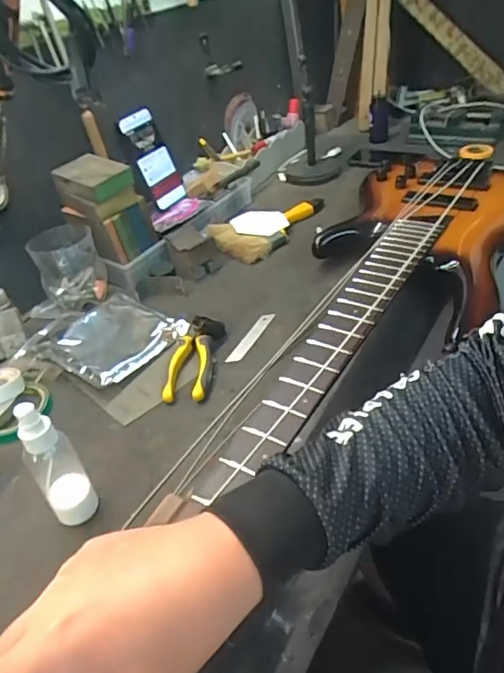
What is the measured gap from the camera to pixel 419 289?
66.3 cm

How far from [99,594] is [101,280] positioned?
0.576m

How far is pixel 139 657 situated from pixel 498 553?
1.495ft

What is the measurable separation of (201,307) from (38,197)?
0.279 m

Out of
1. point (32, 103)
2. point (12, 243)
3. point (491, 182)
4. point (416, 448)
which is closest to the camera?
point (416, 448)

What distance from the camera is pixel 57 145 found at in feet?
2.389

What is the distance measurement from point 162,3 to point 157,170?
0.805 ft

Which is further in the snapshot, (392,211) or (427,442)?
(392,211)

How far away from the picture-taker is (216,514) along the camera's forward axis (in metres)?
0.307

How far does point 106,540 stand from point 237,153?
879mm

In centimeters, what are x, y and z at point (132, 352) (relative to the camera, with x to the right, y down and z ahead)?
(-15.0, 2.0, 65.4)

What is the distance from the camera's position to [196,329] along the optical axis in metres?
0.662

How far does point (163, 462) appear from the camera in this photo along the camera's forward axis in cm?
53.8

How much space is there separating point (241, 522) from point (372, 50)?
5.350 ft

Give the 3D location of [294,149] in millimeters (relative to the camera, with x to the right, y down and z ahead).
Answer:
(88, -387, 1078)

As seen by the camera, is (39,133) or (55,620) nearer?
(55,620)

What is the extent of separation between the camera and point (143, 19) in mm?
780

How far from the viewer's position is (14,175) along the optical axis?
0.695 m

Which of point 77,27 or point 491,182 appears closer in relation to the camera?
point 77,27

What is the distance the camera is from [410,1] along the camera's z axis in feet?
4.022

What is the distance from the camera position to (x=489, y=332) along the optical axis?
398 millimetres

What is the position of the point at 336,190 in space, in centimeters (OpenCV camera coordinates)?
(16.0, -27.7, 98.4)

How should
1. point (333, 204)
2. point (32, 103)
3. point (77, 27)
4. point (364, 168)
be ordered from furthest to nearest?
point (364, 168)
point (333, 204)
point (32, 103)
point (77, 27)
